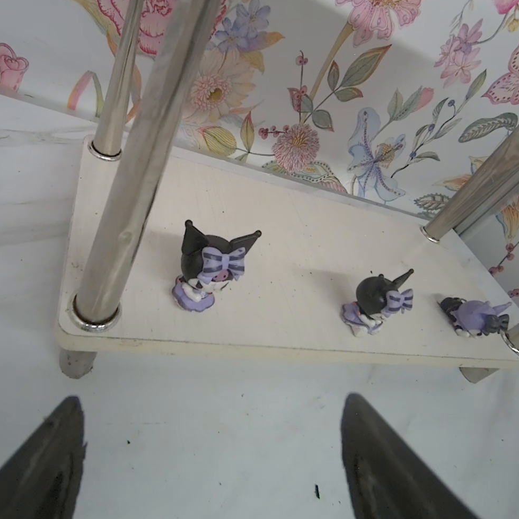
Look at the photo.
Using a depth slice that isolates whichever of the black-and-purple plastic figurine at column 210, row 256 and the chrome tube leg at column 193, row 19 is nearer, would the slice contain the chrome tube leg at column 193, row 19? Yes.
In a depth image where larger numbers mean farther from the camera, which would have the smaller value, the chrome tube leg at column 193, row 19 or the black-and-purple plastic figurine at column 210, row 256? The chrome tube leg.
